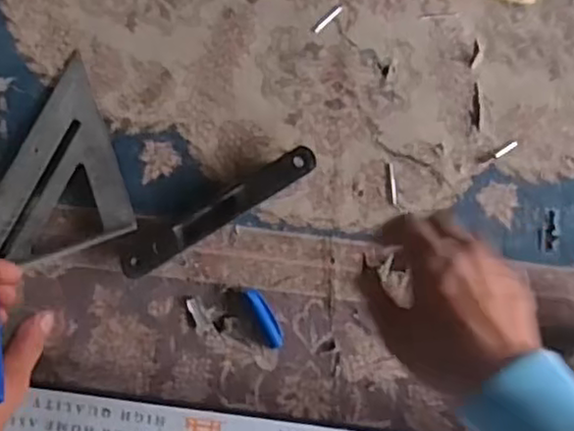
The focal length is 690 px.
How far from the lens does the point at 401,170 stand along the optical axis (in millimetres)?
639

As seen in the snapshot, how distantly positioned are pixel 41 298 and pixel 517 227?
0.426 metres

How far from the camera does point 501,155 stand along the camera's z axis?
25.55 inches

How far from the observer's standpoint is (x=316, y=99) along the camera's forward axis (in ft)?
2.108

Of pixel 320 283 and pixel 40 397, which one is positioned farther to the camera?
pixel 320 283

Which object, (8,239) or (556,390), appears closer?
(556,390)

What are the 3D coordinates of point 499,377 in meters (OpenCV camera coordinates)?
(0.123, 0.094, 0.415)

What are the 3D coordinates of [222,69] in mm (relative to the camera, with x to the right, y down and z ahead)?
(-61, -138, 644)

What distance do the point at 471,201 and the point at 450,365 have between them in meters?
0.237

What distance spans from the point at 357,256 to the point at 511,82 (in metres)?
0.222

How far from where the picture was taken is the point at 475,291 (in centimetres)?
43.7

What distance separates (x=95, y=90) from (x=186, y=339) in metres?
0.244

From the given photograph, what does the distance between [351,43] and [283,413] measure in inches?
13.59

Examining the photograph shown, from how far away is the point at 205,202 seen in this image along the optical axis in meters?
0.620

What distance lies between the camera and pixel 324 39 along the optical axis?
65.7cm

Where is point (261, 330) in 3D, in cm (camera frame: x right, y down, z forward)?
(-2.2, 9.8, 59.2)

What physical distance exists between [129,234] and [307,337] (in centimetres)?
18.0

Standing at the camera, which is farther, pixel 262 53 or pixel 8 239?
pixel 262 53

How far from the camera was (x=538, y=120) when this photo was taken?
0.659 m

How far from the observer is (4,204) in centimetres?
59.4

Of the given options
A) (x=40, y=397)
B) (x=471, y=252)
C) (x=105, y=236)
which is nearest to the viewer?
(x=471, y=252)

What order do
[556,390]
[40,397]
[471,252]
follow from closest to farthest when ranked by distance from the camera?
[556,390] < [471,252] < [40,397]

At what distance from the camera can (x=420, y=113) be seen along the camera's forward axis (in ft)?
2.139
